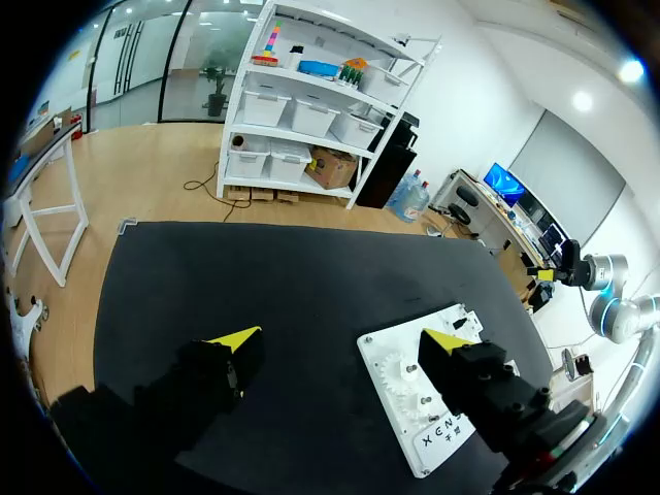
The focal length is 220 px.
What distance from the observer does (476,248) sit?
760 mm

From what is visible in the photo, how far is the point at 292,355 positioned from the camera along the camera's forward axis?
0.773ft

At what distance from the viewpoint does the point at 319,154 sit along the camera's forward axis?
153.9cm

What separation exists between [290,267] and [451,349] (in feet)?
0.911

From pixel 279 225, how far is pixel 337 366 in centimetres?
25.5

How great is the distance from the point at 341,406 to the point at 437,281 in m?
0.368

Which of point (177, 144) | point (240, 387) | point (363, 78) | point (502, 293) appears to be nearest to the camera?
point (240, 387)

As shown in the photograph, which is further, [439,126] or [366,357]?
[439,126]

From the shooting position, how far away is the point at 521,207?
7.143ft

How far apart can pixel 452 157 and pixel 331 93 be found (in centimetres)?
157.6

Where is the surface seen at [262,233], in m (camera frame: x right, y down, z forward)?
(-0.130, -0.031, 0.346)

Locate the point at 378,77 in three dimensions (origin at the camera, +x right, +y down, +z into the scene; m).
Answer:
(0.254, -1.140, 1.068)

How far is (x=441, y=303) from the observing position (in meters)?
0.426

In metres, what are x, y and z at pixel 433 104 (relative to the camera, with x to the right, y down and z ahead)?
(0.901, -1.422, 1.600)

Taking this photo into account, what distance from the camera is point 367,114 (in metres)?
1.624

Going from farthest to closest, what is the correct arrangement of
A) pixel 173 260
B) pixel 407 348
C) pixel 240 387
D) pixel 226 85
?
pixel 226 85, pixel 407 348, pixel 173 260, pixel 240 387

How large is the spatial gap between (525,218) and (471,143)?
1267mm

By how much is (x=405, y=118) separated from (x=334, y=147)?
0.716 meters

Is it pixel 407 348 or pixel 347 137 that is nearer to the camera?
pixel 407 348

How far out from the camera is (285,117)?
1.290m

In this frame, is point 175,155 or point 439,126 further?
point 439,126

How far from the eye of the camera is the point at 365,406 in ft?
0.732

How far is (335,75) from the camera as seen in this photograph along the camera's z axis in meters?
1.064
